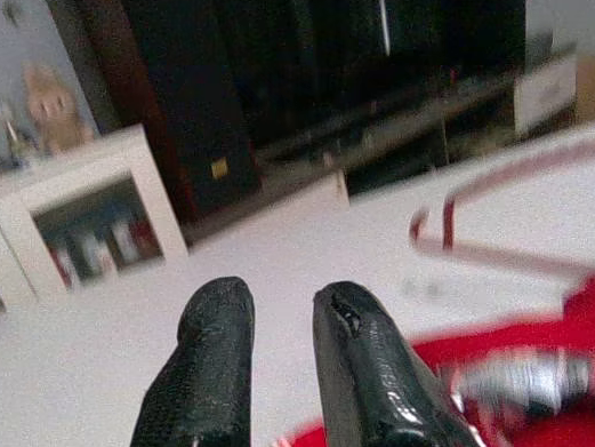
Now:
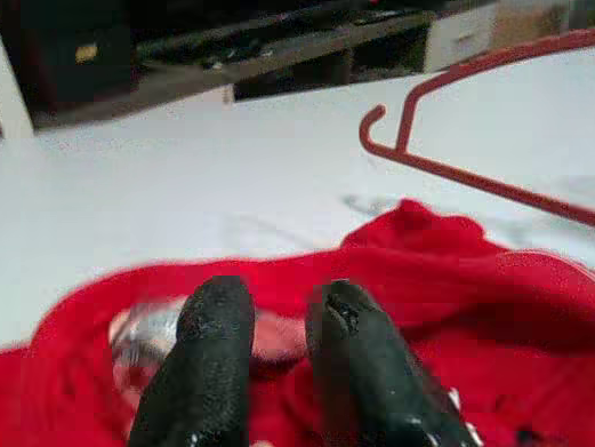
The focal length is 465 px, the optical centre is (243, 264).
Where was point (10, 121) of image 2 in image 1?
[166, 237]
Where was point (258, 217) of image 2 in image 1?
[500, 278]
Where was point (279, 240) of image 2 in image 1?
[538, 294]
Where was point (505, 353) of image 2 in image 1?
out of view
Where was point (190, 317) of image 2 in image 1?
on the gripper
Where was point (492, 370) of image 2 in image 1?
out of view
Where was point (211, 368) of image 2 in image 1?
on the gripper
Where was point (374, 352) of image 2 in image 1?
on the gripper
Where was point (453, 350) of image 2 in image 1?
out of view
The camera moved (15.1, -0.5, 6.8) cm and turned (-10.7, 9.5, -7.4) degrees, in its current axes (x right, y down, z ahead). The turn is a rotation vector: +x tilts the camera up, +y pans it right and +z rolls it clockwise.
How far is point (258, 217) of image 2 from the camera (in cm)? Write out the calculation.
In image 1: (500, 278)
Lens distortion: small
Without the rotation = (500, 278) rotated by (10.7, -9.5, 7.4) degrees = (410, 219)
Shift in x = 410 − 258 = 152 px
Pixels from centre = 410 − 243 = 167 px
Depth = (focal length × move right − pixels from centre × move ahead) ÷ shift = (465 × 15.1 − 167 × 6.8) ÷ 152 = (7021.5 − 1135.6) ÷ 152 = 5885.9 ÷ 152 = 38.7 cm
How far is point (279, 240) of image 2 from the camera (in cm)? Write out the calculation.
In image 1: (538, 294)
Lens distortion: small
Without the rotation = (538, 294) rotated by (10.7, -9.5, 7.4) degrees = (439, 238)
Shift in x = 439 − 279 = 160 px
Pixels from centre = 439 − 243 = 196 px
Depth = (focal length × move right − pixels from centre × move ahead) ÷ shift = (465 × 15.1 − 196 × 6.8) ÷ 160 = (7021.5 − 1332.8) ÷ 160 = 5688.7 ÷ 160 = 35.6 cm
